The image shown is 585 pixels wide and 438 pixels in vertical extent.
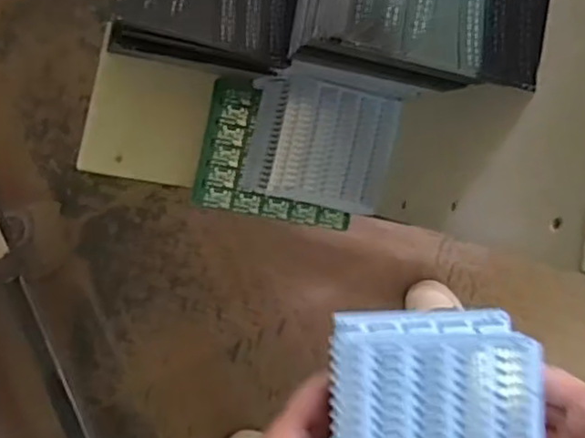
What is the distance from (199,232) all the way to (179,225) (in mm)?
35

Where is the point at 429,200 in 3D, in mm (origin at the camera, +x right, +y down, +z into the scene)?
(116, -16, 560)

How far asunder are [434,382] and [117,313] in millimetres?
910

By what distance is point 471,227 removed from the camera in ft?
1.634

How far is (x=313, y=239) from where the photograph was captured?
117.1 cm

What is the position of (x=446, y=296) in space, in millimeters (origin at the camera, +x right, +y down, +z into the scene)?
(256, 127, 1124)

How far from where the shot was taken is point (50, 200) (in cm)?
112.3

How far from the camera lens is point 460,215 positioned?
1.684ft

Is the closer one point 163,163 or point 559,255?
point 559,255

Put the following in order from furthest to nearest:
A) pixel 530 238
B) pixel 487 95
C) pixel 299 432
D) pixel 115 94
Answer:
pixel 115 94
pixel 487 95
pixel 530 238
pixel 299 432

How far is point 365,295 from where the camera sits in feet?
3.782

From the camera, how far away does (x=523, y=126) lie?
0.454 metres

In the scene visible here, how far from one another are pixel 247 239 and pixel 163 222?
0.482ft

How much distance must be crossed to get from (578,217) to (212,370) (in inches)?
34.37

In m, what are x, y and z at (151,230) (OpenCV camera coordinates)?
(-0.242, 0.018, 1.168)

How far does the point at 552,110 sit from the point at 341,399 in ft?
0.745

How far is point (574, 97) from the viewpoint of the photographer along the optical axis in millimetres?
403

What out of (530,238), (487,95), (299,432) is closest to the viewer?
(299,432)

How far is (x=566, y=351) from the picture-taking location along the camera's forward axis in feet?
3.891

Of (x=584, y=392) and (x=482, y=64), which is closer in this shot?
(x=584, y=392)

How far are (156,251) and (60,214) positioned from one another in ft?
0.556

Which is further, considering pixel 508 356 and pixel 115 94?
pixel 115 94

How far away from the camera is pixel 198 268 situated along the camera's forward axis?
1.177m
